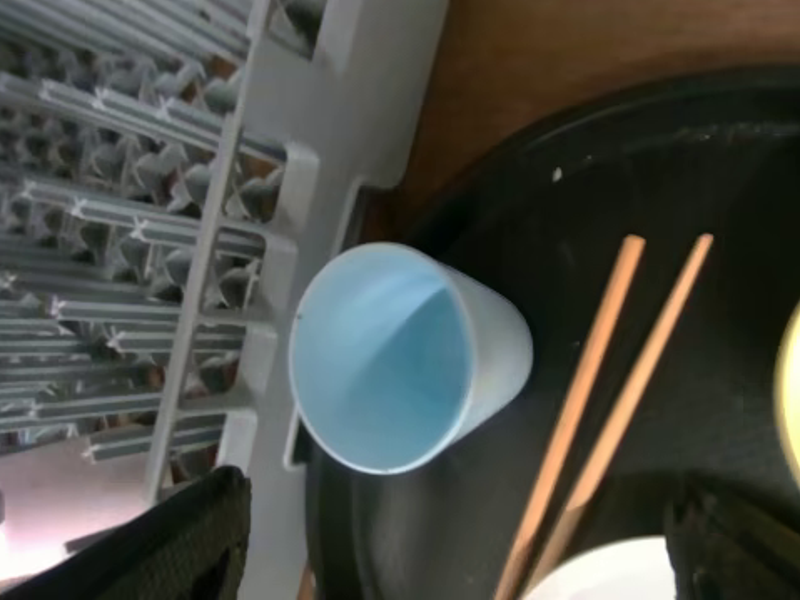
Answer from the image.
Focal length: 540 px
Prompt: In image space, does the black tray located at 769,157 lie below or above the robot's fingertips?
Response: Above.

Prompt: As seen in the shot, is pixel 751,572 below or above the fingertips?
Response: Below.

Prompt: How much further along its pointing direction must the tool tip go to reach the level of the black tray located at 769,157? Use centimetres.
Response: Approx. 13.8 cm.

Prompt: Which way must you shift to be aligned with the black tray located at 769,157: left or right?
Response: Right.

